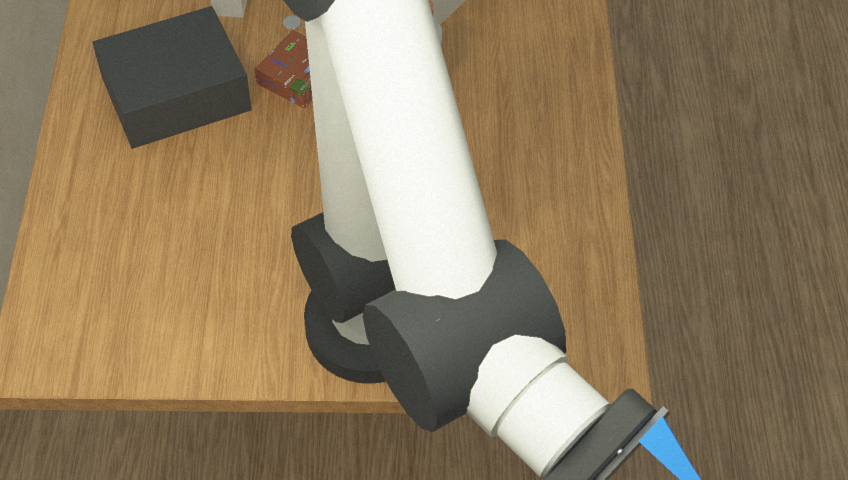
* **camera depth of the box at (x=287, y=70):** 1.6 m
* **Euclidean distance the point at (x=214, y=468) to the point at (x=162, y=105):** 0.8 m
* **est. distance the point at (x=718, y=213) to the box at (x=287, y=70):** 1.2 m
* **nearer item, the point at (x=162, y=105) vs the point at (x=662, y=274):** the point at (x=162, y=105)
* **distance between the point at (x=58, y=8) and the point at (x=662, y=274):** 1.3 m
* **distance camera to the point at (x=718, y=213):** 2.5 m
* **the point at (x=214, y=468) depth value:** 2.1 m
* **farther object (the point at (x=178, y=121) | the point at (x=58, y=8)):** the point at (x=58, y=8)
